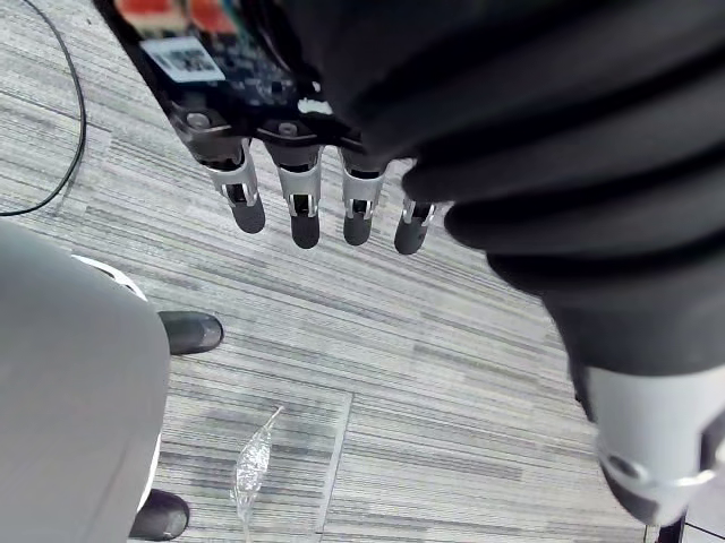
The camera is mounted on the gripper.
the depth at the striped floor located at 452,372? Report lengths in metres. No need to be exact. 0.72 m.
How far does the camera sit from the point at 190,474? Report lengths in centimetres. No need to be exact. 54 cm.
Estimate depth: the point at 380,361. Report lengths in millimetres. 664 mm.
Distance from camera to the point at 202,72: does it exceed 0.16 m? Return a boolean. False
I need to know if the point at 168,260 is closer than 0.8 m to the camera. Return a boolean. True
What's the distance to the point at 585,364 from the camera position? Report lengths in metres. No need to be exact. 0.09 m.
